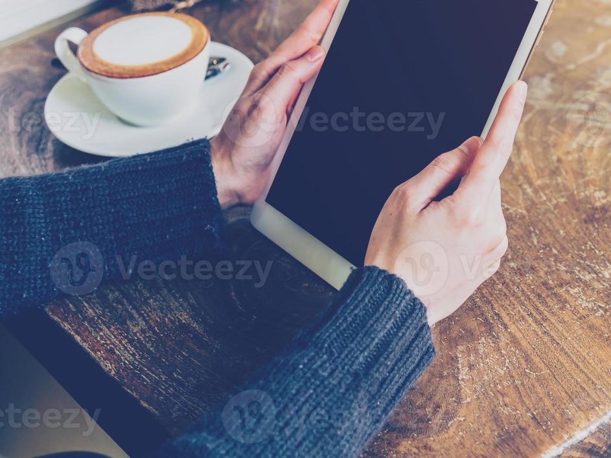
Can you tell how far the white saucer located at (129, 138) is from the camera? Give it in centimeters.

86.6 cm or so.

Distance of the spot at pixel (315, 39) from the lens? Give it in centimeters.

81.3 cm or so.

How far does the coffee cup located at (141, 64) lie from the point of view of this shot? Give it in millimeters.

Its depth is about 840 mm.

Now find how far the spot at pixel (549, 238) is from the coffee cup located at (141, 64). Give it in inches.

They're about 12.3 in apart.

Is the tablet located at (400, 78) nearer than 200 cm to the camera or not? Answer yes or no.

Yes

